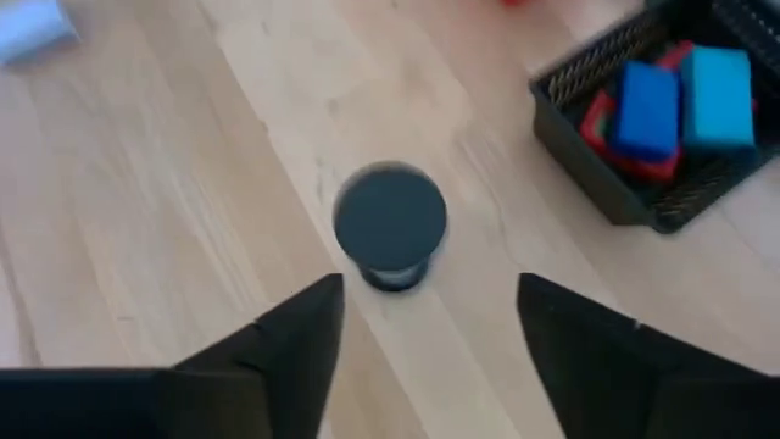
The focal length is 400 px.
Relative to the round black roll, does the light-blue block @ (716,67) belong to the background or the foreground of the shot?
The background
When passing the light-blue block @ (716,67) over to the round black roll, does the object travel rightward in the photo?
No
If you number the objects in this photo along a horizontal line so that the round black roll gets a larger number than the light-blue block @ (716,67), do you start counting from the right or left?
Right
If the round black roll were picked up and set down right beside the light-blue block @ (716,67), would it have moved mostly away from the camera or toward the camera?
Away from the camera
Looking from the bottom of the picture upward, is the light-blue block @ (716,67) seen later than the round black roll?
Yes
